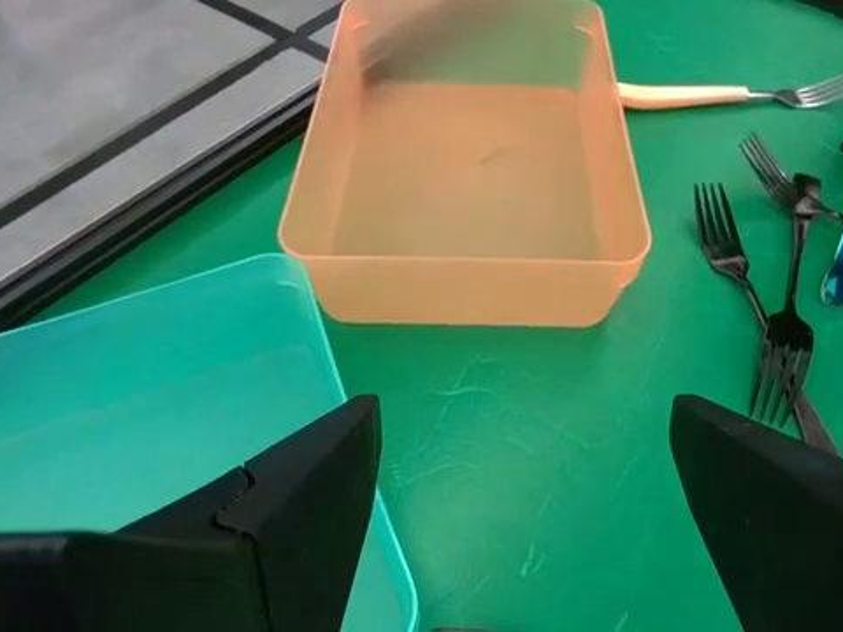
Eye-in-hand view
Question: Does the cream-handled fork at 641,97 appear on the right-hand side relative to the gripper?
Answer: yes

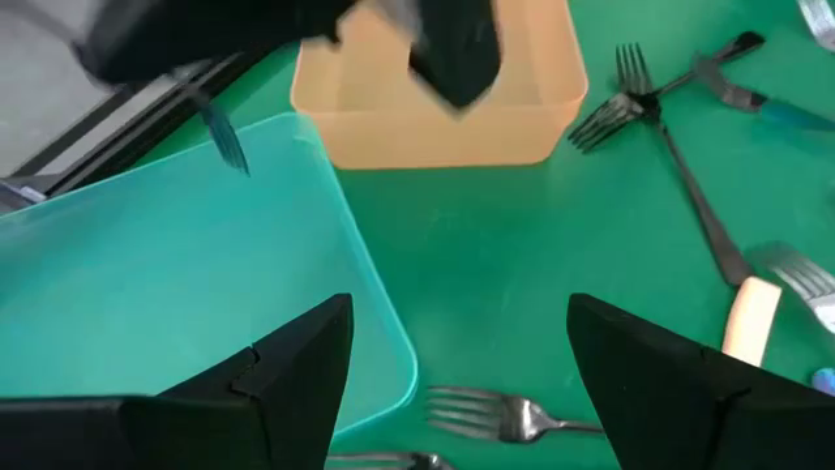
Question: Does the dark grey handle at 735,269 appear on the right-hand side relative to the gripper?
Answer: yes

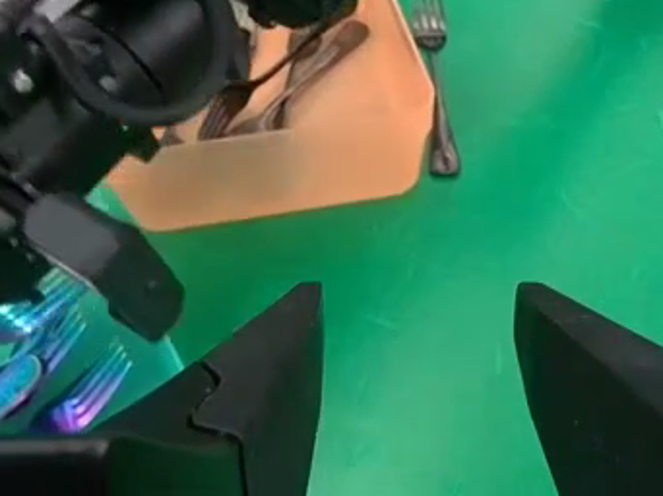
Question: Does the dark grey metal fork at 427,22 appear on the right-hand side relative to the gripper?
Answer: yes

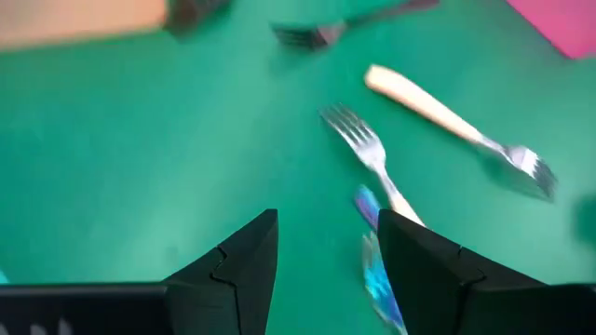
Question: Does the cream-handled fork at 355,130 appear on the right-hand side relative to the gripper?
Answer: yes

